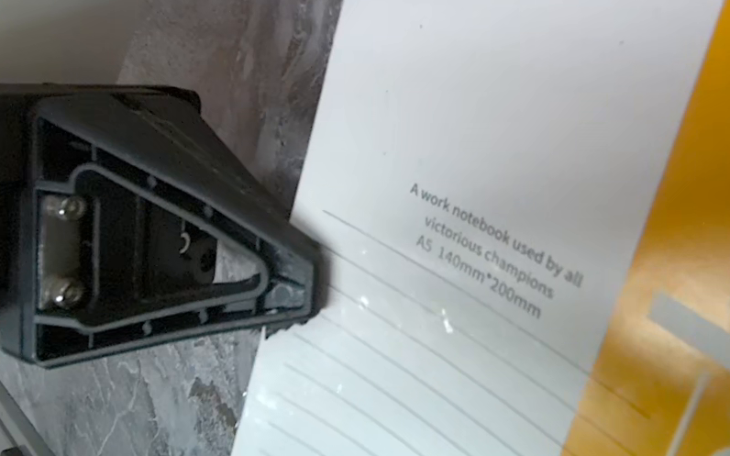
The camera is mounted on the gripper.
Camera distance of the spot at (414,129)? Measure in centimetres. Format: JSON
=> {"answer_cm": 14.2}
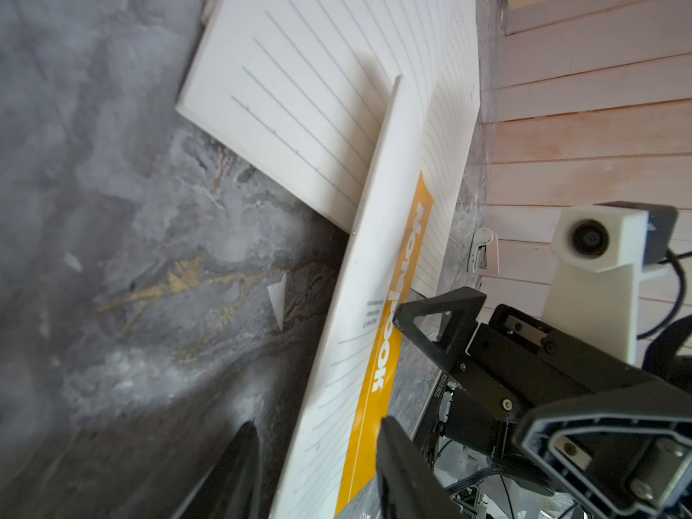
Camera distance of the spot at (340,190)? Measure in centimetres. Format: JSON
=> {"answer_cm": 12.1}
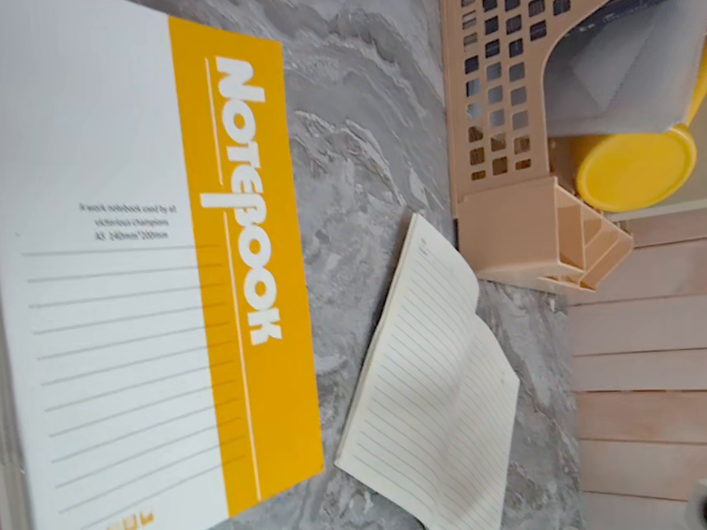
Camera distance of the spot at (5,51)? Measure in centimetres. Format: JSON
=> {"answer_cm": 17.7}
